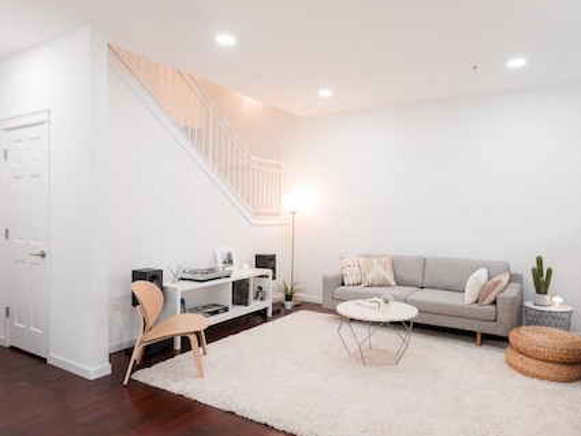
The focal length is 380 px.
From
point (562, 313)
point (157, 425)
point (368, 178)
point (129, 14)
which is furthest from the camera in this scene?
point (368, 178)

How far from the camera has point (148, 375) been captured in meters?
3.29

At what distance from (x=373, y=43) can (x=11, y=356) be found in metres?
4.35

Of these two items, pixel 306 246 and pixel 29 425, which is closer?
pixel 29 425

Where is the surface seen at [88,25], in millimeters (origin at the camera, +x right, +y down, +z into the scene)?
(-1596, -1539, 3276)

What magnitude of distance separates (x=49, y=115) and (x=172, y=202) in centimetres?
138

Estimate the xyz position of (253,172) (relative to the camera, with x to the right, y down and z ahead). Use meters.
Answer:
(-0.54, -0.70, 6.05)

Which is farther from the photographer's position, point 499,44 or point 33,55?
point 33,55

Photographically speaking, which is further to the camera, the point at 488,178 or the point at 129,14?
the point at 488,178

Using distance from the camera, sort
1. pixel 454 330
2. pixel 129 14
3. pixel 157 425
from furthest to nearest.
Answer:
pixel 454 330
pixel 129 14
pixel 157 425

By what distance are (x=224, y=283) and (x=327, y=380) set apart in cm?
207

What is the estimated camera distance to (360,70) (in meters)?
3.96

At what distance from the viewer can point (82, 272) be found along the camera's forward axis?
333 centimetres

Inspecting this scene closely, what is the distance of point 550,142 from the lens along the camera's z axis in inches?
165

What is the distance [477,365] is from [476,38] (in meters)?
2.85

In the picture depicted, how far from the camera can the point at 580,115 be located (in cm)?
400

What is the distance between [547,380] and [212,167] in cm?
414

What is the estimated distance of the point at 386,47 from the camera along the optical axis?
337 cm

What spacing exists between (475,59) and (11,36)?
13.5ft

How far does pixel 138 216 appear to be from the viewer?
411 cm

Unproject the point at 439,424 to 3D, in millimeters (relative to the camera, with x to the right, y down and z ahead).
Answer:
(962, 1327, 2366)

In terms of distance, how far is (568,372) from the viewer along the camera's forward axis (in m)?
2.89

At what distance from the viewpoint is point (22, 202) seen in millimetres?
3884
